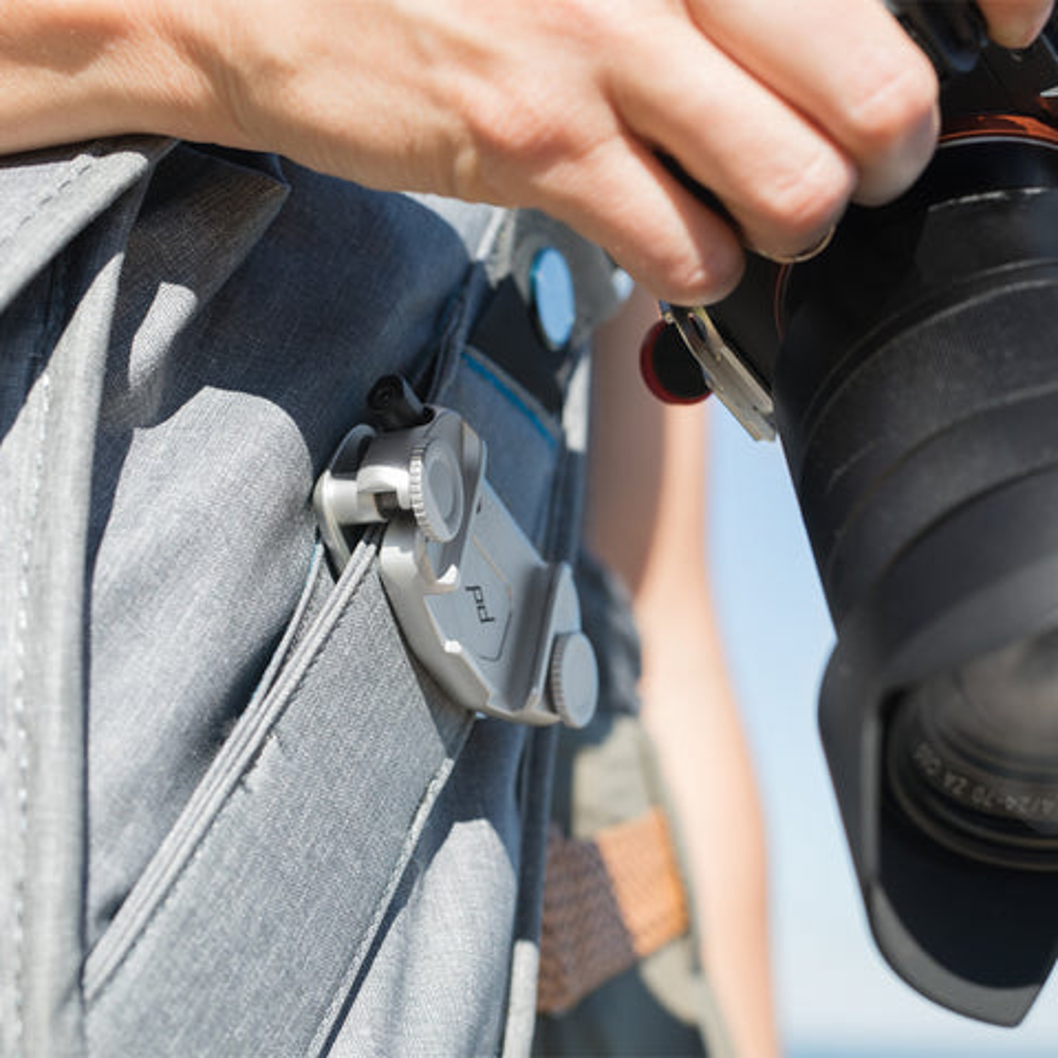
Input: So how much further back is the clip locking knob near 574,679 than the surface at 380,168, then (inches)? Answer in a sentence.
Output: Along the viewing axis, the clip locking knob near 574,679 lies beyond the surface at 380,168 by 3.2 inches.
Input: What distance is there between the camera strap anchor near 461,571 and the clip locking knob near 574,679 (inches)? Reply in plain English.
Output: Straight-line distance, the camera strap anchor near 461,571 to the clip locking knob near 574,679: 1.7 inches.
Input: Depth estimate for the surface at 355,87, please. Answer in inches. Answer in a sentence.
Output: The picture puts the surface at 355,87 at a depth of 12.8 inches.
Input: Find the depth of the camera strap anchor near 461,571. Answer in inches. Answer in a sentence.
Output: The camera sees the camera strap anchor near 461,571 at a depth of 15.2 inches.
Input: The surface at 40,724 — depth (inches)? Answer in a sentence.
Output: The distance from the camera to the surface at 40,724 is 12.4 inches.
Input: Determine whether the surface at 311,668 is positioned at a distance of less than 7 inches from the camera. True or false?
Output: false
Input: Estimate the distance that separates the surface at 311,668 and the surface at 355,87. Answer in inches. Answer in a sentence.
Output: distance from the surface at 311,668 to the surface at 355,87 is roughly 4.2 inches
